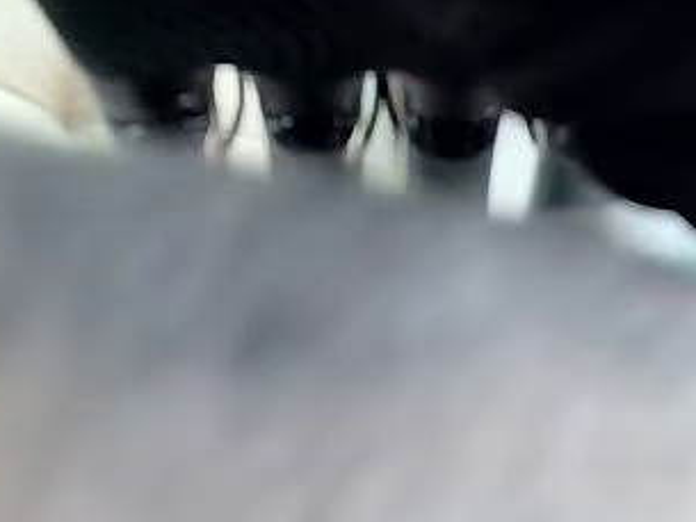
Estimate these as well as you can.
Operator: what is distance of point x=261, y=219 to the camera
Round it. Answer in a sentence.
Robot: Point x=261, y=219 appears at a camera distance of 7 cm.
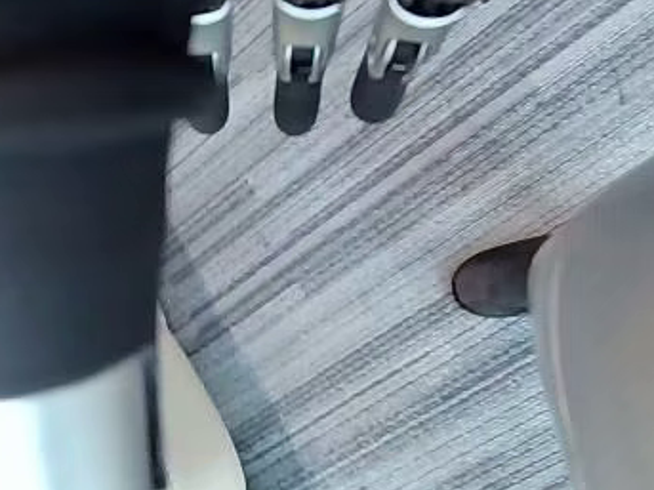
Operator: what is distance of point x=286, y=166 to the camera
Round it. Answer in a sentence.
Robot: Point x=286, y=166 appears at a camera distance of 66 cm.
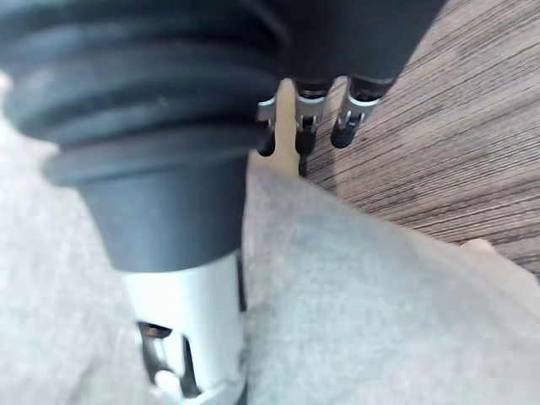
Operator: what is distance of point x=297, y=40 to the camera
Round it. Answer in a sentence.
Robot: Point x=297, y=40 appears at a camera distance of 6 cm.
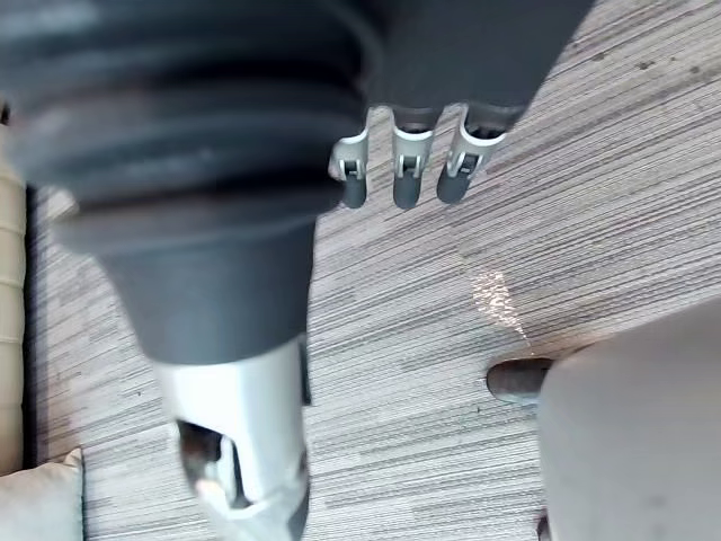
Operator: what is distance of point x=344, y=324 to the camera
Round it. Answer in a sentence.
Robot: Point x=344, y=324 appears at a camera distance of 70 cm.
